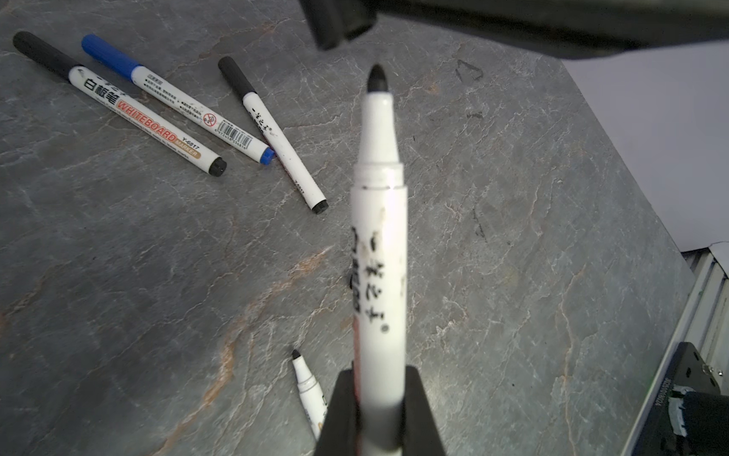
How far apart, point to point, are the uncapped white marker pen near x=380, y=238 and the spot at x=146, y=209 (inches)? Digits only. 8
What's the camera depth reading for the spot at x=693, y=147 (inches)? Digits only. 17
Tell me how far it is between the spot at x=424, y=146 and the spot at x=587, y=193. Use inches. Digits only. 10
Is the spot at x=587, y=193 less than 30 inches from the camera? yes
